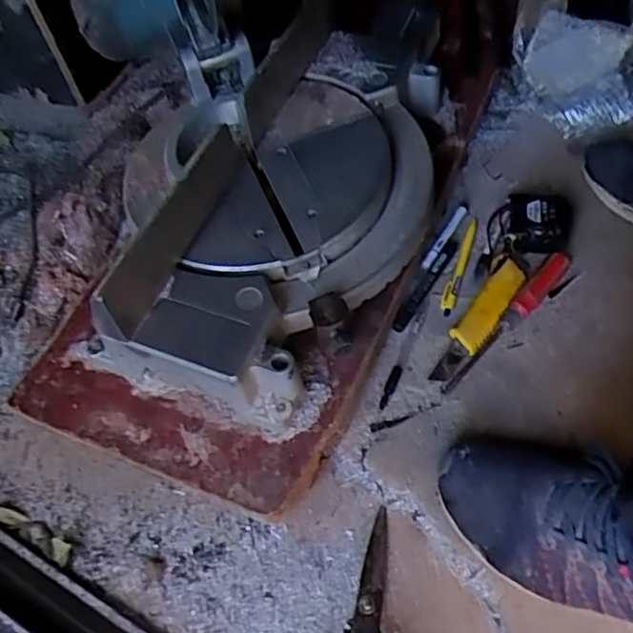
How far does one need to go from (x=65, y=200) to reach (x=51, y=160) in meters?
0.138

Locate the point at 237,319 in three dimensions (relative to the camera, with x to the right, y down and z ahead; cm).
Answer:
(-6.9, 0.3, 55.4)

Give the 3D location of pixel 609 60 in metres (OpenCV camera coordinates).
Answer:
(0.349, -0.305, 0.748)

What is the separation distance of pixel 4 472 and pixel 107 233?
0.895 feet

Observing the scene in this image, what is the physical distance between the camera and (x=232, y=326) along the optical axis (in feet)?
1.804

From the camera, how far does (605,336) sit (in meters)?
0.634

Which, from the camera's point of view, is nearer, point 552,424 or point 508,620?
point 508,620

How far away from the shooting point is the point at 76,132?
86.7 cm

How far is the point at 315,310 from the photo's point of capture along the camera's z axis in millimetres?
561

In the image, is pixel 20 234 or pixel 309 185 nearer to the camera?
pixel 309 185

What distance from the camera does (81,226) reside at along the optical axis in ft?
2.290

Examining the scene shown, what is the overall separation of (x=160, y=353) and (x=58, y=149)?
17.15 inches

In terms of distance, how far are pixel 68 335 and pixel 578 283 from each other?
0.543 m

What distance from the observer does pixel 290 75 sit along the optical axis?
2.289ft

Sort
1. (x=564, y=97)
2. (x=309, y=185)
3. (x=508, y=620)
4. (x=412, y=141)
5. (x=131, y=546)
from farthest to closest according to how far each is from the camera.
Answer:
(x=564, y=97), (x=412, y=141), (x=309, y=185), (x=131, y=546), (x=508, y=620)

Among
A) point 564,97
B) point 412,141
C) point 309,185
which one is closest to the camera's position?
point 309,185

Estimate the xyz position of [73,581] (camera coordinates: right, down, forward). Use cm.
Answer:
(-20.8, 22.7, 53.8)

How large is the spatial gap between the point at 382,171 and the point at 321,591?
40.9cm

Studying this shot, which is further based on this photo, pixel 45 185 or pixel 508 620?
pixel 45 185

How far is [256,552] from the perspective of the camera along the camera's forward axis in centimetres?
54.8

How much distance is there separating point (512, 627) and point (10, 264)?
635 mm

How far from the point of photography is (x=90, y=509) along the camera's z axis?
0.578 m

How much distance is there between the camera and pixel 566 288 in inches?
26.45
